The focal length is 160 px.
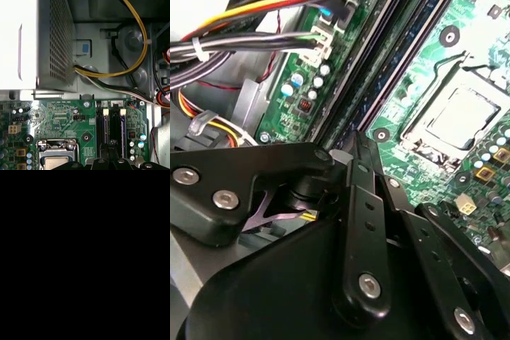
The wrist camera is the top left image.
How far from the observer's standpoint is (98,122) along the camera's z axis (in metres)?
0.203

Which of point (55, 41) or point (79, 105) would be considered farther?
point (79, 105)

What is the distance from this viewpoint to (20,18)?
71 mm

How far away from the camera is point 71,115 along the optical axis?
0.686 ft

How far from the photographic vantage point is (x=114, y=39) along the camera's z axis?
221 millimetres

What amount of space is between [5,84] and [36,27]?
0.028 metres

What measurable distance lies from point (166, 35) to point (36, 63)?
0.165 metres

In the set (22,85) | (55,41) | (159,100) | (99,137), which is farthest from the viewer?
(99,137)

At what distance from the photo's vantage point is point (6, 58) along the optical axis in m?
0.071

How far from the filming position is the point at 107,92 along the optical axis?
0.709 feet

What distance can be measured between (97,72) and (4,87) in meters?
0.129

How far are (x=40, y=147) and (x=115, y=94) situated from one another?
120mm

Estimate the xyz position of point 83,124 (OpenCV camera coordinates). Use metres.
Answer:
(-0.002, 0.052, 0.208)

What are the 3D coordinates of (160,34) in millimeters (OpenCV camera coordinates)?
(97, -65, 196)

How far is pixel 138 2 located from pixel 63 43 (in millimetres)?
100

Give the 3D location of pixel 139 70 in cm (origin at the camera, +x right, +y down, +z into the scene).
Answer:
(7.7, -2.0, 21.8)

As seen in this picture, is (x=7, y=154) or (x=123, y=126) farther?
(x=7, y=154)

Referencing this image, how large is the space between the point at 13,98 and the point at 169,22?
216mm

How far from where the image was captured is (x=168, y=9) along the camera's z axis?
17.8 centimetres

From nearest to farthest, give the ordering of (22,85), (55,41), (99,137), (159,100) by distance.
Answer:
1. (22,85)
2. (55,41)
3. (159,100)
4. (99,137)

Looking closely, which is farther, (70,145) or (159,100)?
(70,145)

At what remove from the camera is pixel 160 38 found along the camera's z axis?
19.4 centimetres

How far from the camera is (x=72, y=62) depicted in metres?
0.184
